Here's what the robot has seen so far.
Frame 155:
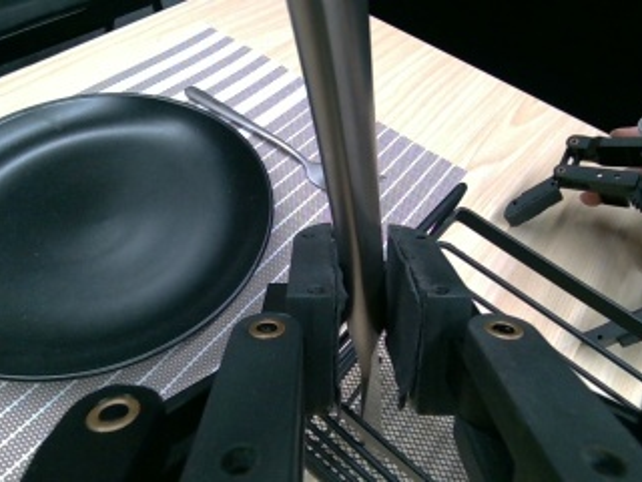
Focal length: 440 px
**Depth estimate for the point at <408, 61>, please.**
Around 42.7 centimeters.

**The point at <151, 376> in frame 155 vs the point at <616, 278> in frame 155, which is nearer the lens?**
The point at <151, 376> in frame 155.

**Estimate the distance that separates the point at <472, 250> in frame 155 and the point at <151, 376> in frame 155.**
Around 21.8 centimeters.

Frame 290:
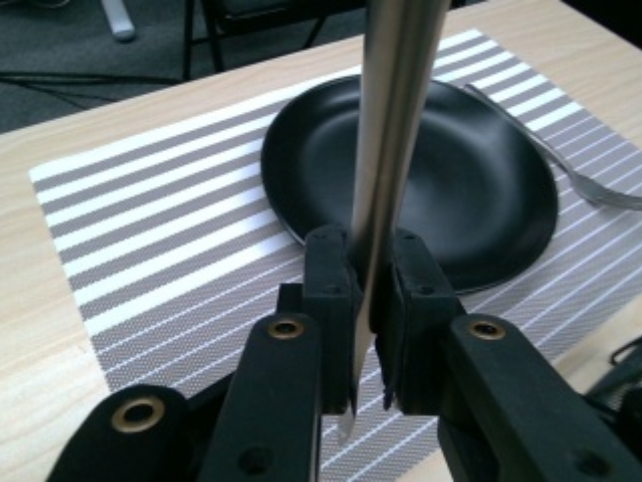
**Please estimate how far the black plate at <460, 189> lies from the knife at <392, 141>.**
Around 27.3 centimeters.

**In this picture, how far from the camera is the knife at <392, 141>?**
Around 6.7 centimeters.

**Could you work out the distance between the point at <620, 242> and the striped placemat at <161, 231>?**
Around 33.0 centimeters.

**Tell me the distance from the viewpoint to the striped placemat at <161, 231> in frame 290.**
Around 29.4 centimeters.

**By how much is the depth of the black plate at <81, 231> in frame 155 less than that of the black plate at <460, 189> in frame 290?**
5.5 centimeters.

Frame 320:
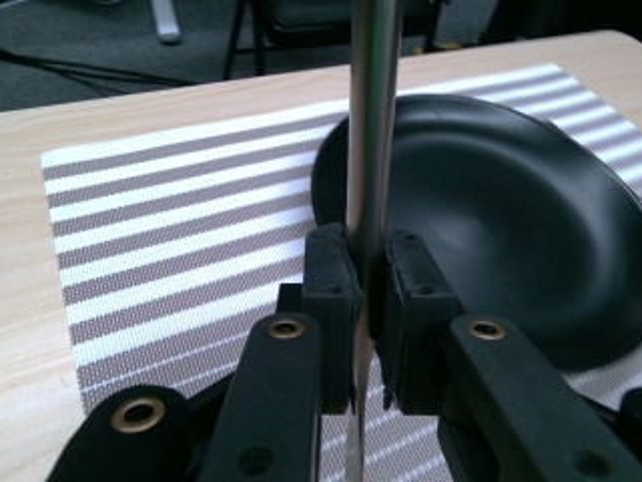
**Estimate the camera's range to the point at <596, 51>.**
Around 45.2 centimeters.

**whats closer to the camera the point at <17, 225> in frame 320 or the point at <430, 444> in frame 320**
The point at <430, 444> in frame 320.

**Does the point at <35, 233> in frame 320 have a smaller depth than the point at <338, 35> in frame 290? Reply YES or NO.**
YES.

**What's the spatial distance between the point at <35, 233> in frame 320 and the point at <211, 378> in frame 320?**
Around 13.1 centimeters.

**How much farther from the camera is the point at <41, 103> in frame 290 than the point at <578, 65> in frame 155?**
63.5 centimeters.

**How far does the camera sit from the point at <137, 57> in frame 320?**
Around 140.2 centimeters.

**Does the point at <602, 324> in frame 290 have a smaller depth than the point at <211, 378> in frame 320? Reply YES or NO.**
NO.

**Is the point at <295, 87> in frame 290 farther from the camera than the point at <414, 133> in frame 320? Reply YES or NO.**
YES.

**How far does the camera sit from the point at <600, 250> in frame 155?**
Around 31.0 centimeters.

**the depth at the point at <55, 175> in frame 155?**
Around 28.6 centimeters.

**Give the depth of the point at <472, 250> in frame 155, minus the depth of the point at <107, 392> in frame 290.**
6.7 centimeters.

